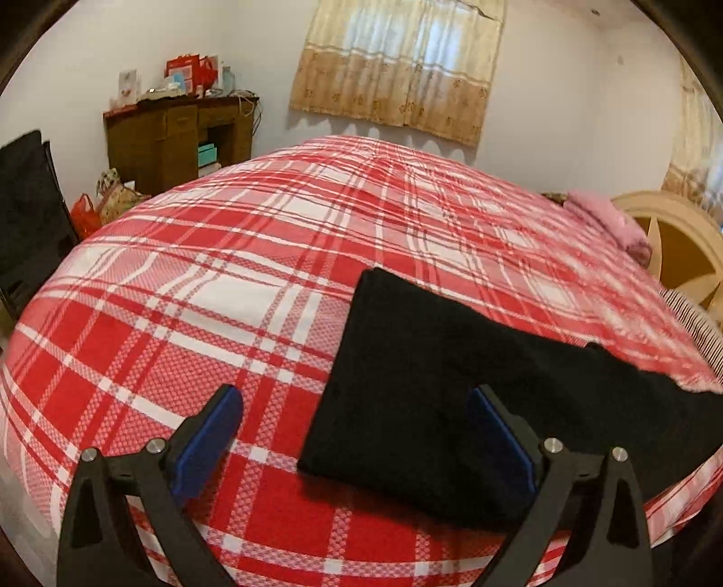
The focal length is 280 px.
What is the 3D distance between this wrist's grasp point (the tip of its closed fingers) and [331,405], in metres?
0.025

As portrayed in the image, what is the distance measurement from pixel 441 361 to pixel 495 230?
1.121 feet

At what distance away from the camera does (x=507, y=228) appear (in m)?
0.419

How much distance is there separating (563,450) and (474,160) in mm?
2347

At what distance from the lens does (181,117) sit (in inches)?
38.98

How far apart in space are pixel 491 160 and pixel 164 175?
227.4 cm

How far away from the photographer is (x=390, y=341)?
0.140 meters

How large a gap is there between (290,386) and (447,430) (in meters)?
0.072

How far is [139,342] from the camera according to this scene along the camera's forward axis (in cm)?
10.8

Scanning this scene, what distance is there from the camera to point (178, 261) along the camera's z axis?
0.163 meters

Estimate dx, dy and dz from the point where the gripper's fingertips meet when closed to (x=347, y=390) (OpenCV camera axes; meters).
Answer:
(-0.002, 0.000, -0.016)

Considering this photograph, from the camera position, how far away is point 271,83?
1579 mm

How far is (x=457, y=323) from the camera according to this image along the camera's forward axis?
0.515ft

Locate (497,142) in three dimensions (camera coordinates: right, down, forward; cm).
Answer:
(115.3, -132.6, 168.2)

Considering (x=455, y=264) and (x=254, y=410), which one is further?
(x=455, y=264)

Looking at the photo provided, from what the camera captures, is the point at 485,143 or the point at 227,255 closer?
the point at 227,255

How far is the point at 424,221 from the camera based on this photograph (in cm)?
33.7

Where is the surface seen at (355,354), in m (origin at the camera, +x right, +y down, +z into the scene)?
(0.002, 0.021, 0.131)

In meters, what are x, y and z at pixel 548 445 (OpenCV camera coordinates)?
(0.061, 0.042, 0.062)

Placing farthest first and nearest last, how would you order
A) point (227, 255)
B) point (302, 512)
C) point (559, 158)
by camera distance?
1. point (559, 158)
2. point (227, 255)
3. point (302, 512)

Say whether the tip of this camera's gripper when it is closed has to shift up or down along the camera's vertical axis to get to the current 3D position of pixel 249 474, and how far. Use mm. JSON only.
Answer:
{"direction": "down", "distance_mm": 27}

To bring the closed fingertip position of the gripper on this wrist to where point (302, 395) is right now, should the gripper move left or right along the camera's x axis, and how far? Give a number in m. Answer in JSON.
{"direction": "left", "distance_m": 0.021}

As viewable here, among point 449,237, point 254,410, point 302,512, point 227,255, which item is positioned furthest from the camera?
point 449,237

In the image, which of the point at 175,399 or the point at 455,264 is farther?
the point at 455,264

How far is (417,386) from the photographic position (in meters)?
0.123

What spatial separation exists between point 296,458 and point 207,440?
0.120 ft

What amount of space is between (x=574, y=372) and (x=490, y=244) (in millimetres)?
223
